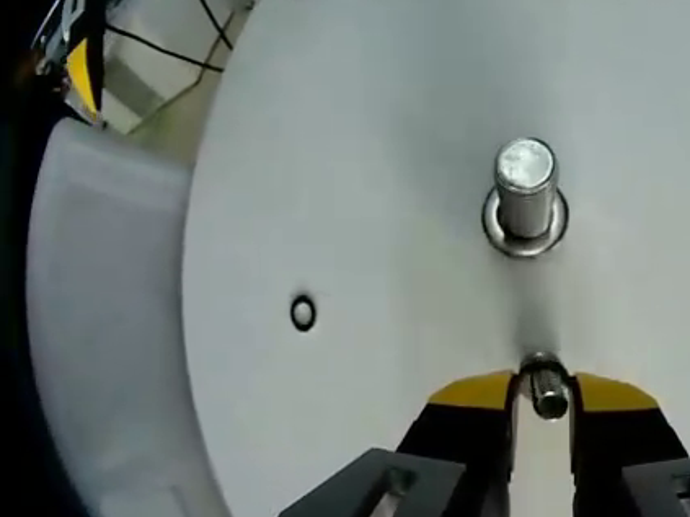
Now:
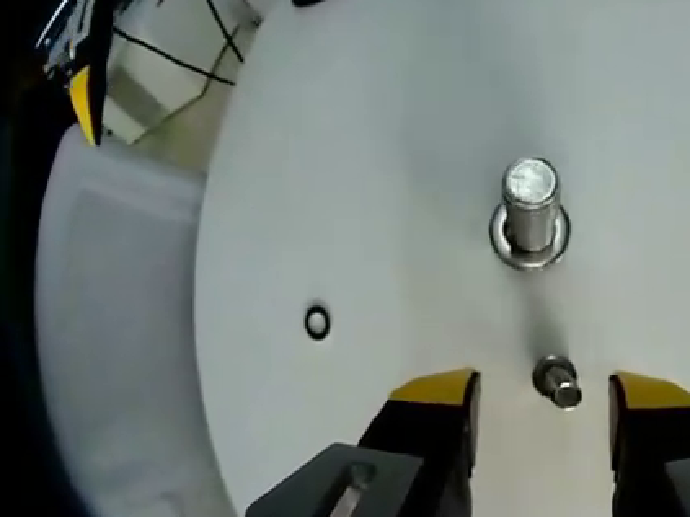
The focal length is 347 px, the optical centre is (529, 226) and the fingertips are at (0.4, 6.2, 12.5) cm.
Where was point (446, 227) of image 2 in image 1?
[437, 215]
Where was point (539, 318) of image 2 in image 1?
[532, 310]
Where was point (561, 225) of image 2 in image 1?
[559, 210]
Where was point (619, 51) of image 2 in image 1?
[619, 32]
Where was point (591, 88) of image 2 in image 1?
[590, 69]
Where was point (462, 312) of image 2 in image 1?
[452, 303]
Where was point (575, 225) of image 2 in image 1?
[573, 210]
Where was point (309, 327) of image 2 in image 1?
[295, 318]
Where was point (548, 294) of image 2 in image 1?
[543, 284]
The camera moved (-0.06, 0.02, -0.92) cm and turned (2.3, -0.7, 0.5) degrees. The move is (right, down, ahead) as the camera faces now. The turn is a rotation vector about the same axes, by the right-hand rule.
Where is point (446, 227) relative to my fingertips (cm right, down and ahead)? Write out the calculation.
Same point in image 1: (437, 215)
Lens distortion: small
Corrected for the turn = (437, 215) rotated by (-2.3, 0.7, -0.5) degrees = (442, 230)
Shift in x = 442 − 446 = -4 px, too small to triangulate
Estimated depth ≈ 17.4 cm
Right of the camera = (x − centre x) × depth ÷ focal length = (446 − 529) × 17.4 ÷ 347 = -4.2 cm
Down from the camera = (y − centre y) × depth ÷ focal length = (227 − 226) × 17.4 ÷ 347 = 0.1 cm
Offset = (right, down, depth) − fingertips = (-4.2, 0.1, 17.4) − (0.4, 6.2, 12.5) = (-4.6, -6.1, 4.9) cm
Is that point where the fingertips would close? no
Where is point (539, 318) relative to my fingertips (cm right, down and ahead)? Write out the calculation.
Same point in image 1: (532, 310)
Lens distortion: small
Corrected for the turn = (532, 310) rotated by (-2.3, 0.7, -0.5) degrees = (537, 325)
Shift in y = 325 − 318 = 7 px, too small to triangulate
Estimated depth ≈ 15.9 cm
Right of the camera ≈ 0.4 cm
Down from the camera ≈ 4.4 cm
Offset = (right, down, depth) − fingertips = (0.4, 4.4, 15.9) − (0.4, 6.2, 12.5) = (0.0, -1.8, 3.4) cm
Is that point where the fingertips would close? no
